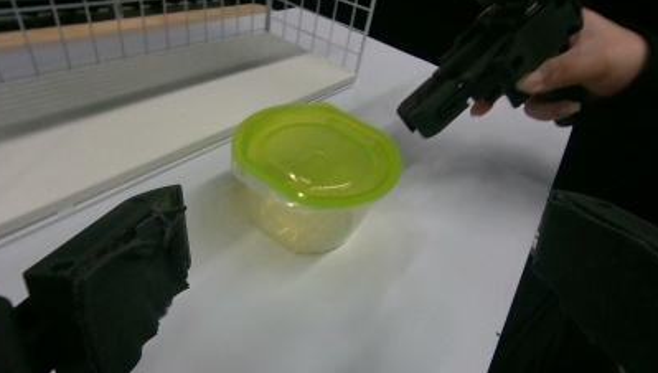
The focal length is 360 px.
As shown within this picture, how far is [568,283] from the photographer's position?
3.09 inches

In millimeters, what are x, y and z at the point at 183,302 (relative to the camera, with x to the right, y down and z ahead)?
(-80, 64, 197)

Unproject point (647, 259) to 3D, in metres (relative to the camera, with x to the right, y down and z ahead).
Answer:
(0.056, 0.013, 0.063)

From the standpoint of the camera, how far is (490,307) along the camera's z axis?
233 mm

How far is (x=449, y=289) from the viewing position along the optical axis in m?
0.24

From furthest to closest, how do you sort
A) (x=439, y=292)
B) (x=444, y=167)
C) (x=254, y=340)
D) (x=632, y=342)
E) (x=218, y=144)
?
1. (x=444, y=167)
2. (x=218, y=144)
3. (x=439, y=292)
4. (x=254, y=340)
5. (x=632, y=342)

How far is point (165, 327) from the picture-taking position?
0.18 metres

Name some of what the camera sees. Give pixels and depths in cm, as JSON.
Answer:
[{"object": "bright yellow-green lid", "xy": [317, 154], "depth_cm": 23.4}]

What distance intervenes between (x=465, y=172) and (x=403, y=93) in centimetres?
16.4

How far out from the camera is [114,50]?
15.66 inches

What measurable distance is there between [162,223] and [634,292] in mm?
92

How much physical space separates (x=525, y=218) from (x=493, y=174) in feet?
0.20

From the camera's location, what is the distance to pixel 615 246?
0.224 feet

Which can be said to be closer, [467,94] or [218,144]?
[467,94]

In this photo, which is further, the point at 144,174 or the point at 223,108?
the point at 223,108

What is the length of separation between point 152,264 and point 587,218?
0.09 m

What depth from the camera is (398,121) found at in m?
0.41

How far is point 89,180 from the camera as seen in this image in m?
0.23
